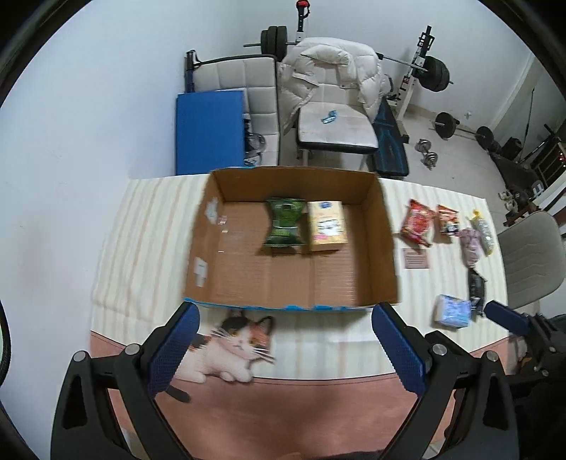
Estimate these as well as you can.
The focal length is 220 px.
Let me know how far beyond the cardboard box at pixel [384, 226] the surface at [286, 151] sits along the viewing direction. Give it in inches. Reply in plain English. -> Just about 41.9 inches.
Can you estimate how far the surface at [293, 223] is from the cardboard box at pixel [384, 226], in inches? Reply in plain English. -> It comes to 6.7 inches.
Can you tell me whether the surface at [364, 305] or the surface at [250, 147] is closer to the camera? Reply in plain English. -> The surface at [364, 305], it seems.
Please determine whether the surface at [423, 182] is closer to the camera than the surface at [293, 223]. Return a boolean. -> False
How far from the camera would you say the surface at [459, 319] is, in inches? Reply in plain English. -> That's 13.5 inches.
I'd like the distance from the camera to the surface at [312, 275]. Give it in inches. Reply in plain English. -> Estimated at 16.3 inches.
